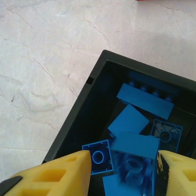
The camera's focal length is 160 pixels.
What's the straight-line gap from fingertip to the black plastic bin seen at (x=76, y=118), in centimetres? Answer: 7.5
